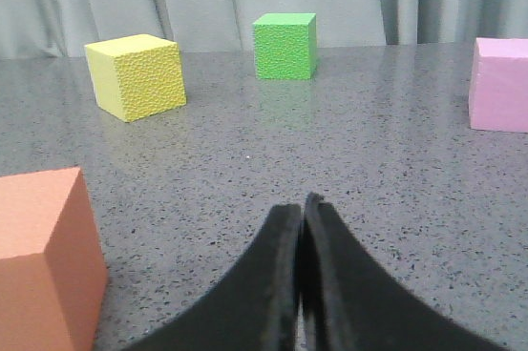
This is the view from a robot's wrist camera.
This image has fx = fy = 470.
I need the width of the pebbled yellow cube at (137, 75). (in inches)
I'd estimate 3.3 inches.
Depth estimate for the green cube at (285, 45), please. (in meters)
About 0.492 meters from the camera.
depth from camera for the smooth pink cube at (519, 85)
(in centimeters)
Around 34.7 centimeters.
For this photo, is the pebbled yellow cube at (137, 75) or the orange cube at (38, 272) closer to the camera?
I'd say the orange cube.
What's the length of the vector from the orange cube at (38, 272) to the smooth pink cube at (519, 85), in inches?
About 12.7 inches, straight-line.
